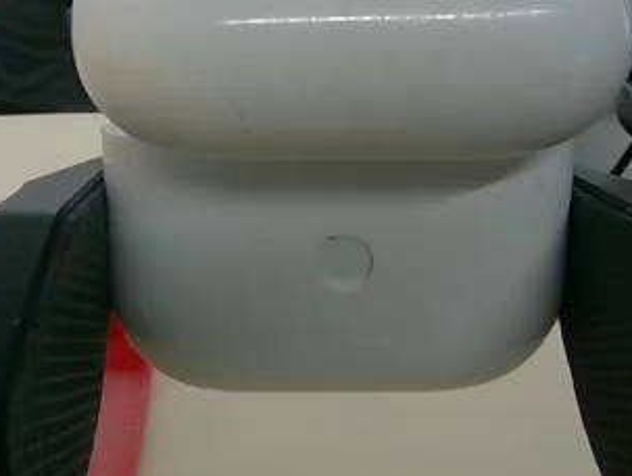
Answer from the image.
how far apart pixel (107, 72) and pixel (67, 472)
In centimetres, please. A rough figure will do.
Answer: 4 cm
Compute the depth of pixel (126, 92) in camera coordinates. In centimetres, please. A rough figure will do.
Answer: 8 cm
I need to know: is pixel (169, 429) nearer the camera than pixel (307, 347) is? Yes or no?
Answer: No
What's the 3D distance pixel (403, 270) to pixel (169, 429)? In centimetres, please. A rough figure will do.
Answer: 22 cm
From this vantage point, how far off is pixel (403, 270)? In centimetres, please. A rough figure will do.
Answer: 9 cm
How far away does pixel (38, 347) sit from the point where this was shot? In centimetres, please. A rough figure will do.
Answer: 7 cm
the depth at pixel (107, 72)? In centimetres, please. A rough figure will do.
Answer: 8 cm
